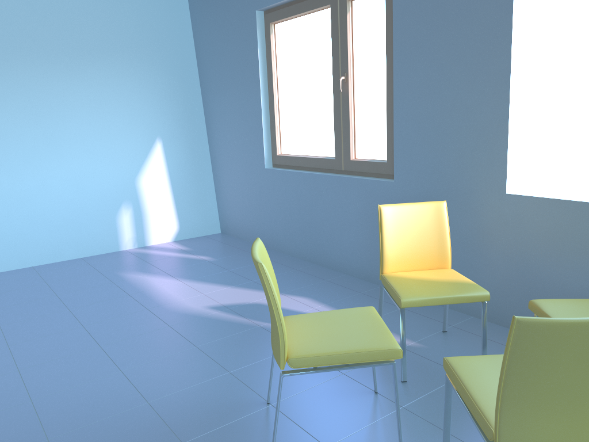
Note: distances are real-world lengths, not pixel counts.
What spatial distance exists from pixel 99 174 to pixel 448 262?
326 centimetres

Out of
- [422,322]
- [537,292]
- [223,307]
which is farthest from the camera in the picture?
[223,307]

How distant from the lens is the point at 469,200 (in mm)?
2747

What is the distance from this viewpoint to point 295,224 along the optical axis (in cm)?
411

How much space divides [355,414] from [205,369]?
780 millimetres

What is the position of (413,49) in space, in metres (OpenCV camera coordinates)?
(0.68, -0.97, 2.89)

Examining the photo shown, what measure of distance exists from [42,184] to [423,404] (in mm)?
3588

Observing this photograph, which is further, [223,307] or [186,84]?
[186,84]

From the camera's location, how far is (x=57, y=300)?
3.44m

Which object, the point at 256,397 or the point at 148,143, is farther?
the point at 148,143

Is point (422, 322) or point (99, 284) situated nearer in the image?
point (422, 322)

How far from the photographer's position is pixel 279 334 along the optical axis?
1665 mm

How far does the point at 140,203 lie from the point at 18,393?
8.69 feet

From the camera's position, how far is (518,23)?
243 centimetres

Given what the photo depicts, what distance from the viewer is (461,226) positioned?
2820 millimetres

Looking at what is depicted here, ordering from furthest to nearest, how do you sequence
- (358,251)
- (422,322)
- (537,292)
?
1. (358,251)
2. (422,322)
3. (537,292)

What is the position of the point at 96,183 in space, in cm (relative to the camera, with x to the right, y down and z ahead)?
(-175, -33, 451)

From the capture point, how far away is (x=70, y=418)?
2.06 metres

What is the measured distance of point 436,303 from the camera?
214 cm

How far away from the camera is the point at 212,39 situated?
4.73 m

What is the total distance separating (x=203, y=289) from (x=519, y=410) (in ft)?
8.51

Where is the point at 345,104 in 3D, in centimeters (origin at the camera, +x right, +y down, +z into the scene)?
(35, -80, 350)

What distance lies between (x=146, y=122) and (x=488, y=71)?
3239mm
